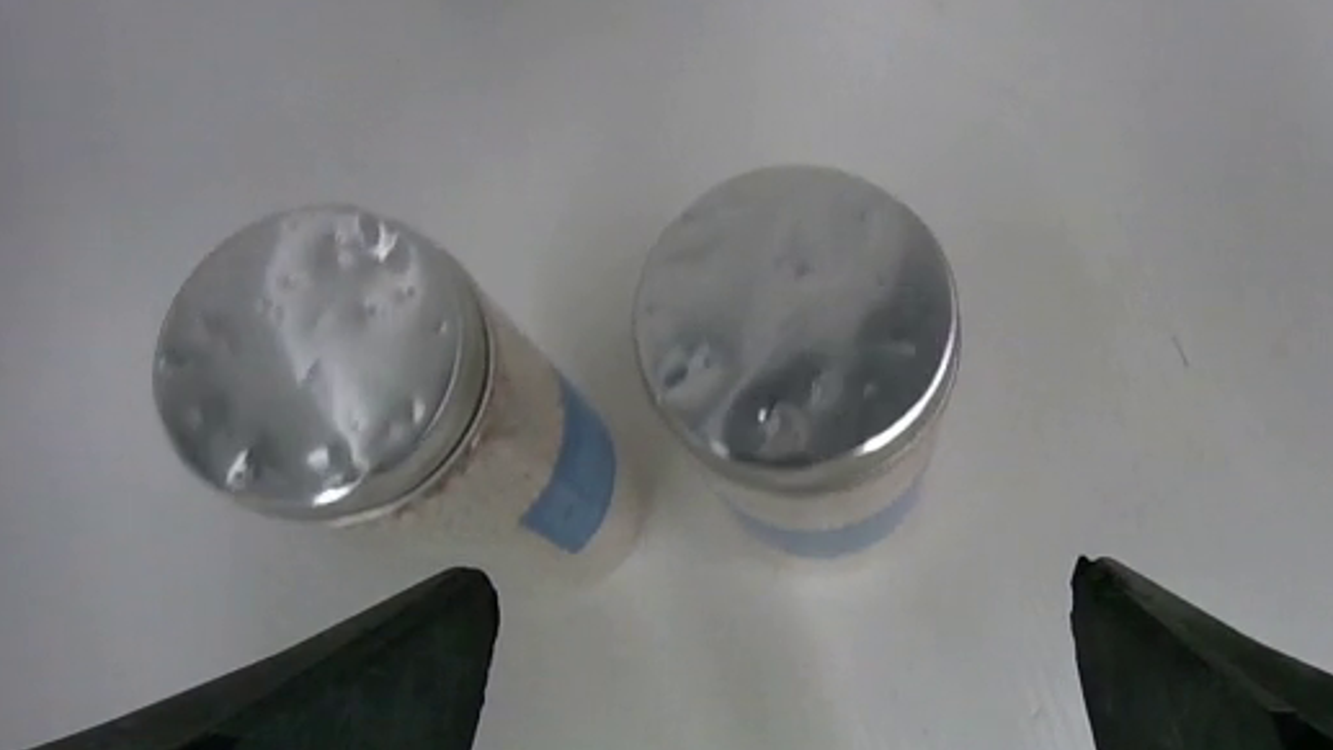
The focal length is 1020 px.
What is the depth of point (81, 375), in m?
0.340
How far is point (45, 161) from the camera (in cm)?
36.0
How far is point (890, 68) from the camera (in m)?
0.354
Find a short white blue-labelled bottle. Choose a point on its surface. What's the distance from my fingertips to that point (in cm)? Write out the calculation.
Where the fingertips would meet: pixel (781, 590), depth ≈ 14.9 cm
Short white blue-labelled bottle: pixel (339, 380), depth ≈ 17.6 cm
Forward = object depth - fingertip depth = 17.6 - 14.9 = 2.7 cm
Right of the fingertips ≈ -7.8 cm
Down from the fingertips ≈ -3.3 cm
Straight-line distance = sqrt(forward^2 + right^2 + down^2) = sqrt(2.7^2 + (-7.8)^2 + (-3.3)^2) = 8.9 cm
